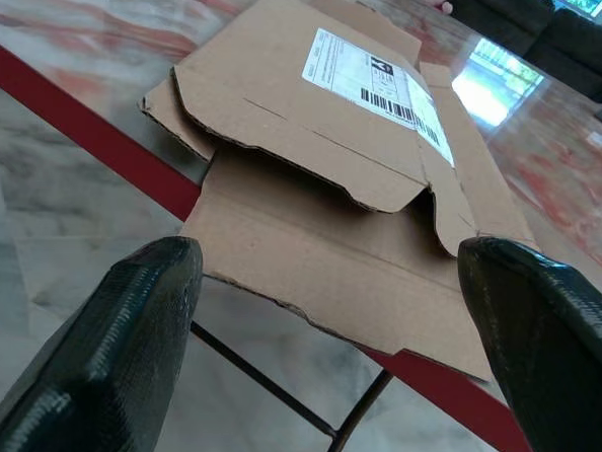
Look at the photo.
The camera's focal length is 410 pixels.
please estimate depth for the spot at pixel (363, 9)
Give it in millimetres. 358 mm.
Let me know the depth of the spot at pixel (429, 232). Give it in millimetres. 153 mm.
I'd like the distance from the camera to the spot at pixel (513, 333). Give it in millimetres. 78 mm.
How much extra depth does the spot at pixel (366, 446) have over the spot at pixel (186, 215), in millimetres? 709 mm.
What is the distance between the camera and the spot at pixel (270, 176), in millimetres? 139 mm.
